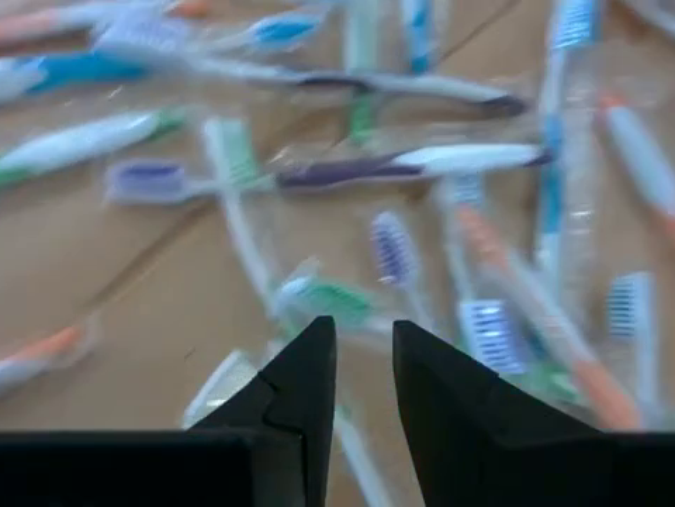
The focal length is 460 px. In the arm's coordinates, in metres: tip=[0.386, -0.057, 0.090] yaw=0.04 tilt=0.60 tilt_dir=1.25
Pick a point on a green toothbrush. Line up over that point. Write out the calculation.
Green toothbrush: at (80, 142)
Where the gripper would land: (304, 344)
Offset right in the picture ≈ -0.092 m
Offset up in the picture ≈ 0.080 m
Picture right, in the arm's axes = (cos(yaw), sin(yaw)) = (cos(0.04), sin(0.04)) = (0.999, 0.040)
Picture up, in the arm's axes = (-sin(yaw), cos(yaw)) = (-0.040, 0.999)
Move = offset right * picture right + offset up * picture up = -0.092 * (0.999, 0.040) + 0.080 * (-0.040, 0.999) = (-0.095, 0.076) m
New position = tip + move = (0.386, -0.057) + (-0.095, 0.076) = (0.291, 0.019) m
Length of the move = sqrt((-0.095)^2 + 0.076^2) = 0.122 m
Lined up already (within 0.02 m)? 0.122 >= 0.02, so no
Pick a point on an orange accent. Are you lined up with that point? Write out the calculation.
Orange accent: at (615, 407)
Where the gripper would land: (304, 344)
Offset right in the picture ≈ 0.125 m
Offset up in the picture ≈ -0.027 m
Picture right, in the arm's axes = (cos(yaw), sin(yaw)) = (cos(0.04), sin(0.04)) = (0.999, 0.040)
Picture up, in the arm's axes = (-sin(yaw), cos(yaw)) = (-0.040, 0.999)
Move = offset right * picture right + offset up * picture up = 0.125 * (0.999, 0.040) + (-0.027) * (-0.040, 0.999) = (0.126, -0.022) m
New position = tip + move = (0.386, -0.057) + (0.126, -0.022) = (0.512, -0.079) m
Length of the move = sqrt(0.126^2 + (-0.022)^2) = 0.128 m
Lined up (within 0.02 m)? 0.128 >= 0.02, so no
